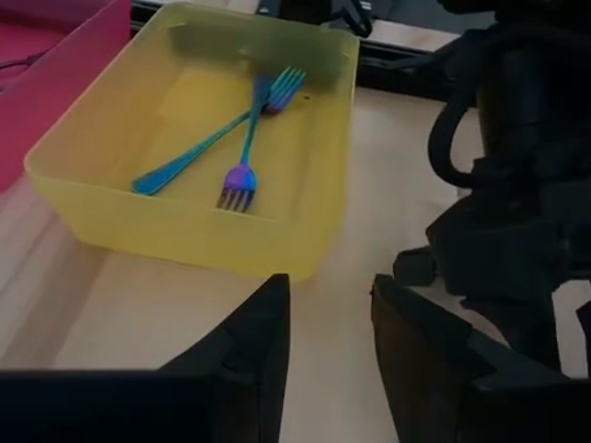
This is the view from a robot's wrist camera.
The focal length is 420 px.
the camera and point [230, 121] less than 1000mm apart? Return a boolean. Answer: true
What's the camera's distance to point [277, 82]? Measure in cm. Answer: 41.3cm
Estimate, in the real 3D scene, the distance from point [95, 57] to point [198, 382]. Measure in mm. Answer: 421mm
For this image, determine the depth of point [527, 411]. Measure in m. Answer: 0.047m
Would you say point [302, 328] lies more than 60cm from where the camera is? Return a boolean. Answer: false
